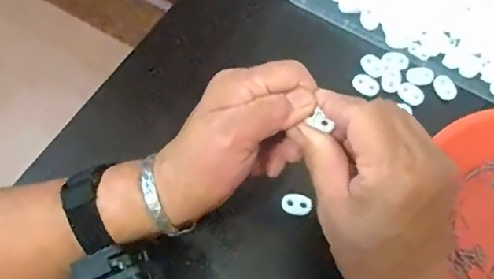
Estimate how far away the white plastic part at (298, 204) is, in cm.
37.6
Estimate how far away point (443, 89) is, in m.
0.41
